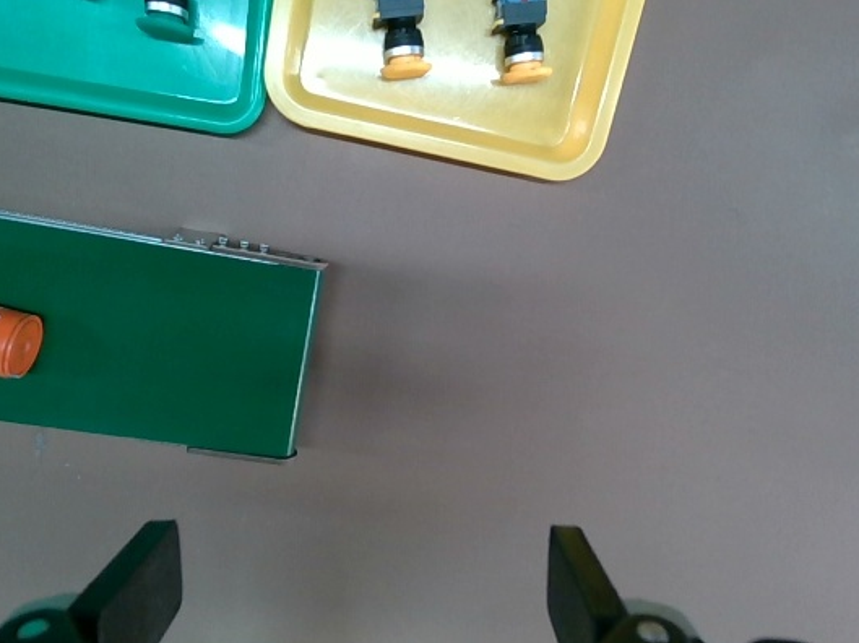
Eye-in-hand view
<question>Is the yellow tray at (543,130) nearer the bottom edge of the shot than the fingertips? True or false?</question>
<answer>False.</answer>
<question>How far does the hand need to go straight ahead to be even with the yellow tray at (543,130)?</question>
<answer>Approximately 0.367 m.</answer>
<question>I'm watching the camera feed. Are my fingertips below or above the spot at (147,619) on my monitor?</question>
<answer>Above.</answer>
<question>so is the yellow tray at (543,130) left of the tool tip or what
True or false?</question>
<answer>False.</answer>
